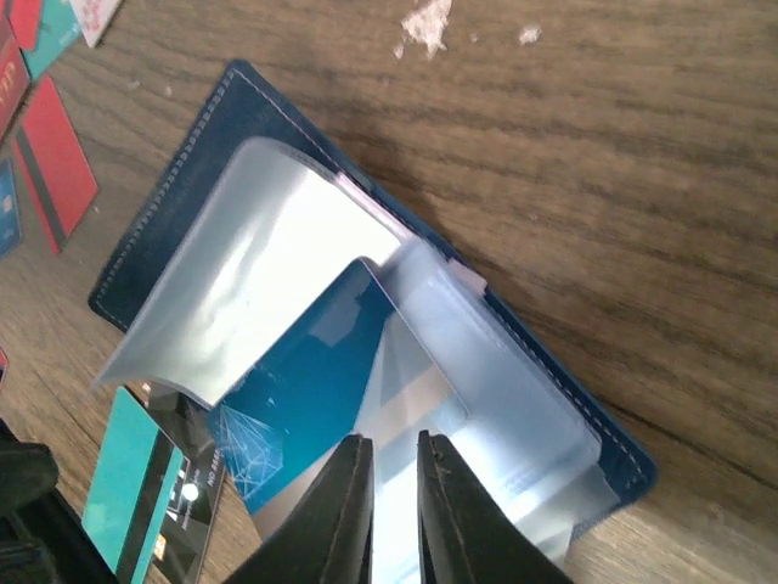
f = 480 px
After the wrist spins the camera 180 degrees about its viewing axis, where does the card holder at <244, 108> appear, right or left?
=> right
Which way, right or left, is the correct direction to pan the camera to centre the card holder at <244, 108>?
=> left
